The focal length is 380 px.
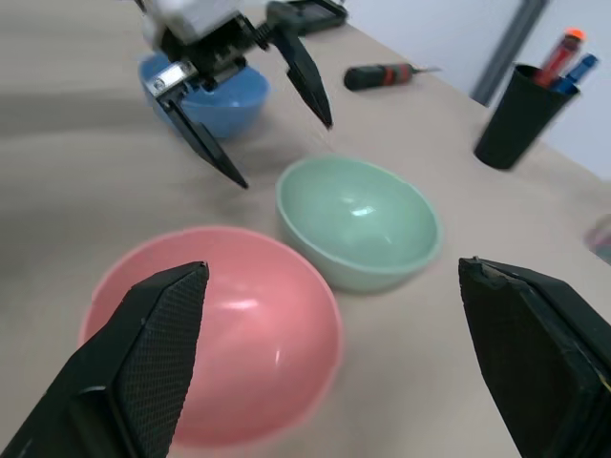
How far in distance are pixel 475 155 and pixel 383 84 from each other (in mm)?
188

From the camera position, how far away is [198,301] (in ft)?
0.31

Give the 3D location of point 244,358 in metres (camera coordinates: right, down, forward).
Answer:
(-0.035, 0.084, 0.243)

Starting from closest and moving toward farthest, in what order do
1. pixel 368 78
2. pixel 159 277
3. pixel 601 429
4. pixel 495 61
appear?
pixel 601 429
pixel 159 277
pixel 368 78
pixel 495 61

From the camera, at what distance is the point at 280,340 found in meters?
0.25

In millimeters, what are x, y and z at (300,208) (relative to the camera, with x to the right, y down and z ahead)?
(1, -17, 330)

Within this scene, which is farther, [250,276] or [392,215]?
[392,215]

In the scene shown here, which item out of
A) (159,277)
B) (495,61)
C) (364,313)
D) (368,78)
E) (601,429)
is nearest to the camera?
(601,429)

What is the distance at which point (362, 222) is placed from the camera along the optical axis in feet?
1.17

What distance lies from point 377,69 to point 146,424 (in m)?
0.60

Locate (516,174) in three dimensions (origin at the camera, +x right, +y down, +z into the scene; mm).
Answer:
(306, -76, 522)

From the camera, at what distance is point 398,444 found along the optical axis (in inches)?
8.79

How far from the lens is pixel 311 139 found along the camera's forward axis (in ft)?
1.46

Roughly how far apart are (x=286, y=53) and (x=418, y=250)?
18.8 centimetres

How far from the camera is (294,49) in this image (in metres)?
0.27

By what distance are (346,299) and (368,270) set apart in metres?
0.04

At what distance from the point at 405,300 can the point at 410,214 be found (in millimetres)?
81

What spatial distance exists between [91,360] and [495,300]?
0.259 ft

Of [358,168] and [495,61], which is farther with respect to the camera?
[495,61]

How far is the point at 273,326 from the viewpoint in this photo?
257 millimetres

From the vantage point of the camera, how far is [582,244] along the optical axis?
17.28 inches

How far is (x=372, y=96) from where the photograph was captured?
586mm
